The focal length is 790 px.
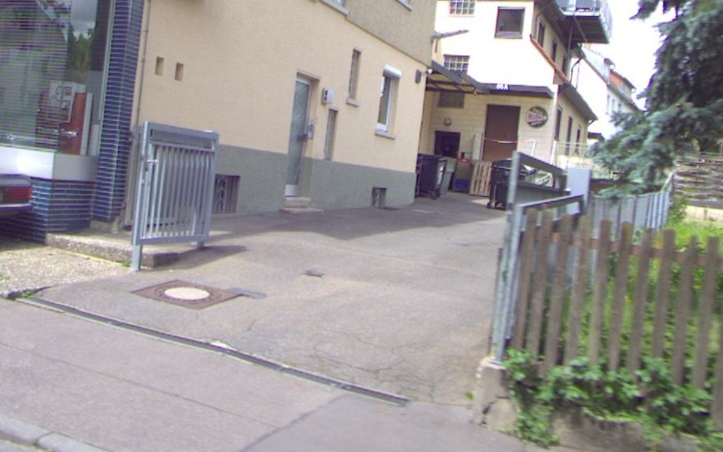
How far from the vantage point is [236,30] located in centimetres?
1202

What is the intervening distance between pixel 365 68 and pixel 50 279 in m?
10.8

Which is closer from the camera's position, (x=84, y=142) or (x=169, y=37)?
(x=84, y=142)

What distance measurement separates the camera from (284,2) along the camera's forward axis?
1328 centimetres

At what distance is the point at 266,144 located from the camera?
13346 millimetres

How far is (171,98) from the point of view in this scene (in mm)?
10727

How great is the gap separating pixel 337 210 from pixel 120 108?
23.8ft

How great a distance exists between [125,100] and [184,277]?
2.80 metres

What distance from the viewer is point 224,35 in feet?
38.6

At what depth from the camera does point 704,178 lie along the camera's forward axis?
2624 centimetres

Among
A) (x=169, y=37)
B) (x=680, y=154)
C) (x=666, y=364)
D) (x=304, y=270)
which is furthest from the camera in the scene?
(x=169, y=37)

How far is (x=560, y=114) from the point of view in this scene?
3322 cm

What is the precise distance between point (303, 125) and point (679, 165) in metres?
9.05

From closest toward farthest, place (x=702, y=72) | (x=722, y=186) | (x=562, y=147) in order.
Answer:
(x=702, y=72)
(x=722, y=186)
(x=562, y=147)

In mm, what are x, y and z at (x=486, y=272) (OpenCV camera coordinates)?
(1569, 557, 10380)

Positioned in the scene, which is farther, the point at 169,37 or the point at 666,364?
the point at 169,37

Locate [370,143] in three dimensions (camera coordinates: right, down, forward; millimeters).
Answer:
(170, -1778, 17828)

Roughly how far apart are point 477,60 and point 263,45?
19.4 metres

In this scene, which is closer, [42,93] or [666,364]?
[666,364]

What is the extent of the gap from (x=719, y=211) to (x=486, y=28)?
10473mm

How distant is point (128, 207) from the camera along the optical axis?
10.0m

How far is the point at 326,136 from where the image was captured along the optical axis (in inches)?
619

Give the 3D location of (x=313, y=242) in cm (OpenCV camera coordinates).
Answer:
(-70, 22, 1130)
